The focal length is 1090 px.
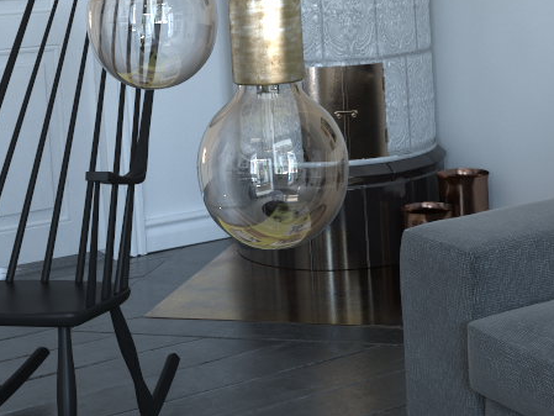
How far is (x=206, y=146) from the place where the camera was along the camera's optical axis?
52cm

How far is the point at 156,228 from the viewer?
3992mm

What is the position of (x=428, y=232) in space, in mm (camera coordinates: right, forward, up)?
(284, 2074, -44)

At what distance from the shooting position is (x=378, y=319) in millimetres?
3121

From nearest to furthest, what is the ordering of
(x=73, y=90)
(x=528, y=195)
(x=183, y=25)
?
(x=183, y=25) < (x=528, y=195) < (x=73, y=90)

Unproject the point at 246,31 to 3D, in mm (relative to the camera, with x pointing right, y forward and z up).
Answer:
(-15, 508, 83)

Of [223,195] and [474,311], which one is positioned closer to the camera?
[223,195]

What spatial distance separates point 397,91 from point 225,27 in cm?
78

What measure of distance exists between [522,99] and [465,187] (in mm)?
336

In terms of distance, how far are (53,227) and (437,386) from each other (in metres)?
0.96

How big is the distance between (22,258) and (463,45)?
169 cm

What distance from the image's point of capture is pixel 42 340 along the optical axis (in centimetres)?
313

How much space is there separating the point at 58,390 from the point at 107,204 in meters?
1.89

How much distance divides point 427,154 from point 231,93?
804 mm

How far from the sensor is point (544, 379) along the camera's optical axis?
1783 millimetres

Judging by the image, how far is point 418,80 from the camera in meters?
3.64

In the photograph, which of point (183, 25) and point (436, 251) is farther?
point (436, 251)

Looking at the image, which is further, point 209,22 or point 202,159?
point 209,22

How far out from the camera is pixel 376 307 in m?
3.22

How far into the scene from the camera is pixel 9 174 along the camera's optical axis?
12.3 feet

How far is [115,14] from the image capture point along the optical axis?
573 mm

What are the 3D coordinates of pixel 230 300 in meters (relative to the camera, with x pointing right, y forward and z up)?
(-0.14, 3.37, -0.27)

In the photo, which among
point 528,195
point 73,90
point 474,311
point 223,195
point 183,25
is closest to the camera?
point 223,195
